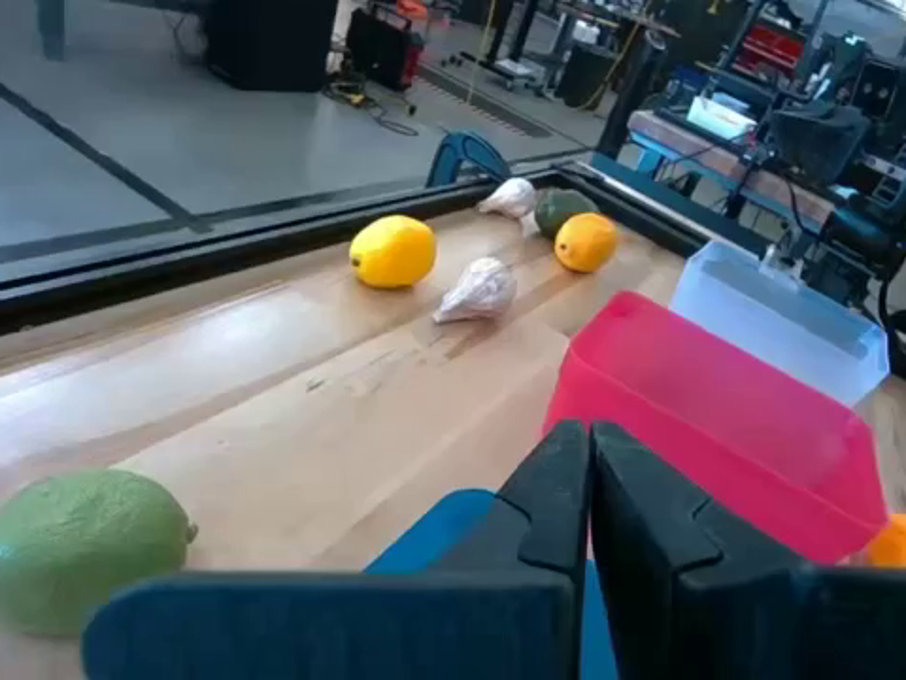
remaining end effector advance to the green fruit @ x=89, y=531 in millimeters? 58 mm.
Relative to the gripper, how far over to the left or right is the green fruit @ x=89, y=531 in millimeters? 147 mm left.
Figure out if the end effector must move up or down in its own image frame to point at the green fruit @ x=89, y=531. Down.
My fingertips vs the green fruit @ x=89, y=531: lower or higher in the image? Higher.
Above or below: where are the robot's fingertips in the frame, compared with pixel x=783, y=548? Above.
